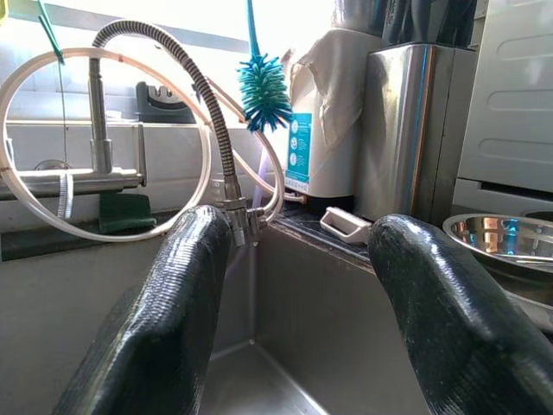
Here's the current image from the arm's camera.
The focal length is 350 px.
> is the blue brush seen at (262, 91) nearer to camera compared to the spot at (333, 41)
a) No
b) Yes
b)
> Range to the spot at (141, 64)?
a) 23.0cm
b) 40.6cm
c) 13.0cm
b)
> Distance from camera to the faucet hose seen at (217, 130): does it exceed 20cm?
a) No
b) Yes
b)
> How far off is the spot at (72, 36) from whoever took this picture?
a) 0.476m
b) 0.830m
a)
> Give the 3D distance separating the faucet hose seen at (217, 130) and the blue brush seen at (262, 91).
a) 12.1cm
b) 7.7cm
b)
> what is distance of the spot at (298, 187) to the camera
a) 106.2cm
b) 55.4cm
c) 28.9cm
b)
